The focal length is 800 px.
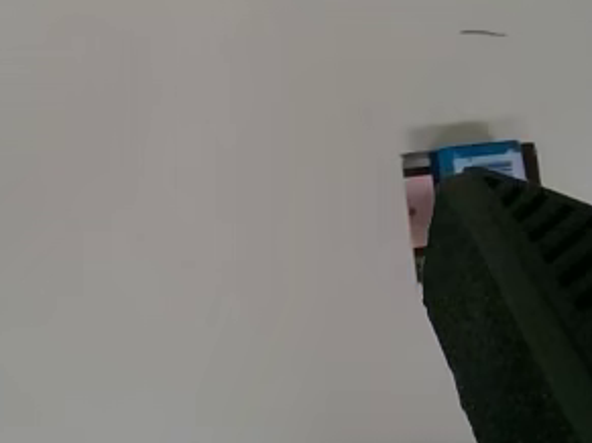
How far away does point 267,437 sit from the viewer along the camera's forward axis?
0.367m

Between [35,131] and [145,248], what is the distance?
72 millimetres

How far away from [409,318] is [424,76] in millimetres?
116

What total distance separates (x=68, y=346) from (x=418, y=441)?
6.52 inches

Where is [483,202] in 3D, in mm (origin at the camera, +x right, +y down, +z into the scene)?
(25, -3, 111)

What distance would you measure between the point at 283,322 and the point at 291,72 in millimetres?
116

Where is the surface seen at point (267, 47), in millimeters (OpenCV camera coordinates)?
(-13, -82, 370)

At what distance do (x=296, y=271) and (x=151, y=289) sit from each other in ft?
0.219

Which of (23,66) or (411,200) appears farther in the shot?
(411,200)

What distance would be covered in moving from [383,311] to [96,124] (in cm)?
15.8

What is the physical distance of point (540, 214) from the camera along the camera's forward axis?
0.352 feet

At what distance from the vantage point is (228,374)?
1.190ft

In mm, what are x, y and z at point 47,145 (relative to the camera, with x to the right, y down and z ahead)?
(-110, -33, 341)

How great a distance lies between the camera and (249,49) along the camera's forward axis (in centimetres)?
36.8

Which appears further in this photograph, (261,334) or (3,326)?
(261,334)

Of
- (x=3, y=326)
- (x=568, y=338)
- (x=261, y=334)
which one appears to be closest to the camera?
(x=568, y=338)

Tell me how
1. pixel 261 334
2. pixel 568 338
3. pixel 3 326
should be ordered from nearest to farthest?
1. pixel 568 338
2. pixel 3 326
3. pixel 261 334

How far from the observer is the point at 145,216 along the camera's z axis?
0.353 m

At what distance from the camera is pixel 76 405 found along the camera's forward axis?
13.54 inches

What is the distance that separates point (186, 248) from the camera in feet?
1.175

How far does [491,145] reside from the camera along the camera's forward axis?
0.381 m

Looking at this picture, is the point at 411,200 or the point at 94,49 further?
the point at 411,200

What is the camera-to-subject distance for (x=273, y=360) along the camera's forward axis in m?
0.369
